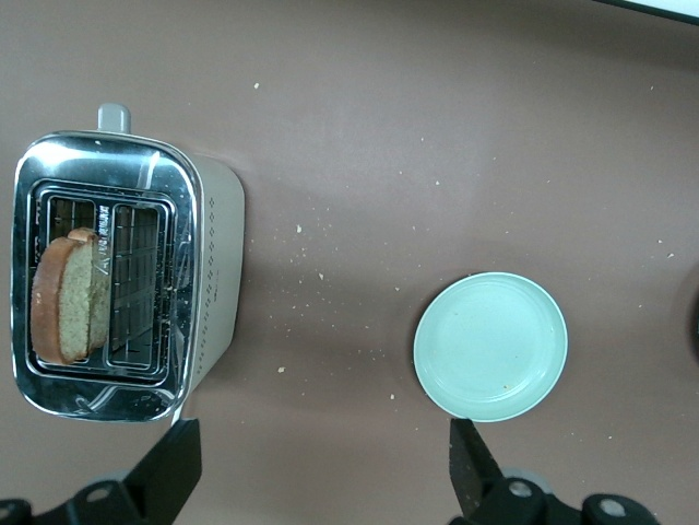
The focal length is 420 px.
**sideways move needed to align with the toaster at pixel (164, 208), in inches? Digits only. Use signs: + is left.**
+5.6

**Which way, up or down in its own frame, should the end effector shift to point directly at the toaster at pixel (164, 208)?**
up

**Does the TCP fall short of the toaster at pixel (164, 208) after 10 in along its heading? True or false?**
false

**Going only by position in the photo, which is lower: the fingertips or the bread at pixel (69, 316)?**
the fingertips

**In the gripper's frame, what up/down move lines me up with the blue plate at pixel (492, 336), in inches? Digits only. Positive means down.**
+2.4

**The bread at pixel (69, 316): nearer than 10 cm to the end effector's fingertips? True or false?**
false

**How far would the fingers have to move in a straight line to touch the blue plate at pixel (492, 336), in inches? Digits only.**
17.0

